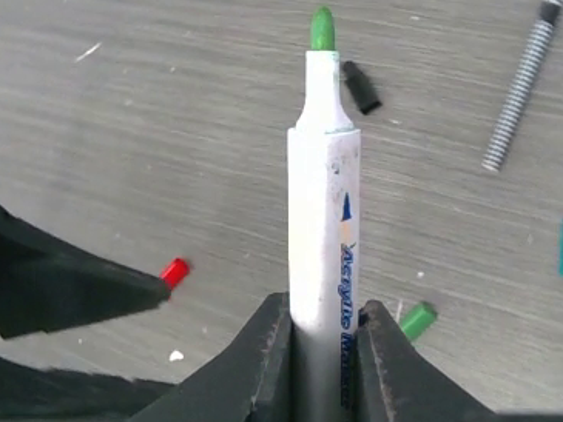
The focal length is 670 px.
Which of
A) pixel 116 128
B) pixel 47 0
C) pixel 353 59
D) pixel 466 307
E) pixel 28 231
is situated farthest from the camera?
pixel 47 0

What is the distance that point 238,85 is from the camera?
447 millimetres

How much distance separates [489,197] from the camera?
35.6 cm

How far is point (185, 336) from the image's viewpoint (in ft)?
1.427

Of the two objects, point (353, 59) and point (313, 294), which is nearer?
point (313, 294)

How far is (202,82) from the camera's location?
461 millimetres

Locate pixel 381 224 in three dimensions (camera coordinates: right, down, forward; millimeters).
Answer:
(59, 8, 383)

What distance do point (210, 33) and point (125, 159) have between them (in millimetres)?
107

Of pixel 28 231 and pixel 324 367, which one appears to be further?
pixel 28 231

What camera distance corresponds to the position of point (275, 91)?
1.419 feet

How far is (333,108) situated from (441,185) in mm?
268

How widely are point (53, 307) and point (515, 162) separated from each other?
24.2 cm

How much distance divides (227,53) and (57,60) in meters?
0.156

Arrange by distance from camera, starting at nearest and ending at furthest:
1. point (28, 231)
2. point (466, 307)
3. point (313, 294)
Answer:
point (313, 294), point (28, 231), point (466, 307)

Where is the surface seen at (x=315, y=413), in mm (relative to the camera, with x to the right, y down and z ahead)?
(6, 37, 121)

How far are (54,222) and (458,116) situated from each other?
305mm

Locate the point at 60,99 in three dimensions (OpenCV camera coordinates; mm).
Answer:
(-166, -85, 523)

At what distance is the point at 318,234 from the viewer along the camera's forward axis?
11.6 centimetres

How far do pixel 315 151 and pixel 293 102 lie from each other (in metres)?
0.317

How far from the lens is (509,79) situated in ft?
1.184

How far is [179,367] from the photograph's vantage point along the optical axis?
434 millimetres

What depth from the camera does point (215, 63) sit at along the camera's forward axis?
0.459m
